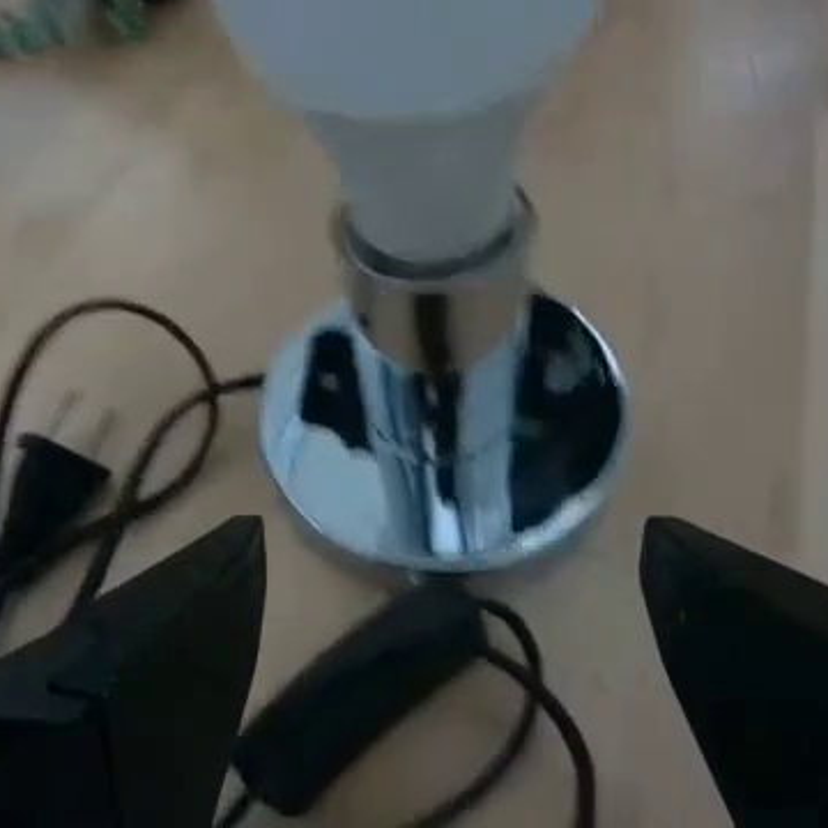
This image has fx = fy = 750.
What's the planar correction from the current tool axis to the white lightbulb?
=> left 6 mm, up 64 mm
How far away from the viewer does the white lightbulb sit?
=> 92 mm
